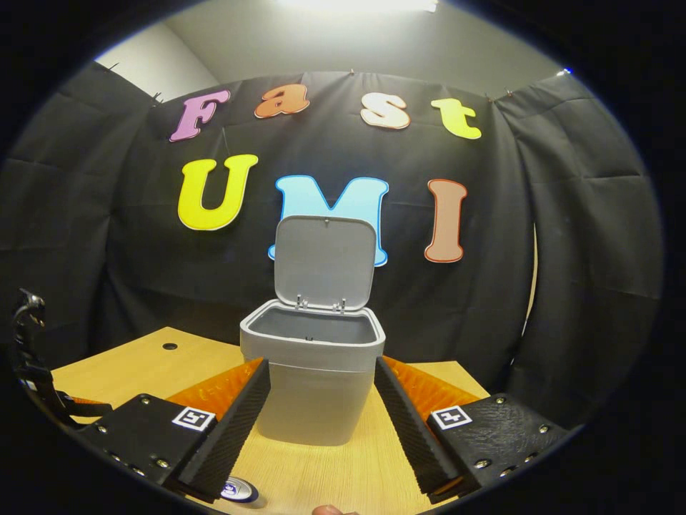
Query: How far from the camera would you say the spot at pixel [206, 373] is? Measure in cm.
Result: 46.4 cm
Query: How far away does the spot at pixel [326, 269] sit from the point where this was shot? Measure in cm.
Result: 43.5 cm
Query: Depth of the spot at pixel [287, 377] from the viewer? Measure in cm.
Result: 25.0 cm
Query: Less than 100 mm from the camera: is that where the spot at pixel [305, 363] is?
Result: no
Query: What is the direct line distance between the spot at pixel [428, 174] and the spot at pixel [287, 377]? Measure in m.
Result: 0.709 m
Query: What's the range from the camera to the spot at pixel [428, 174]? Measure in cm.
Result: 65.0 cm
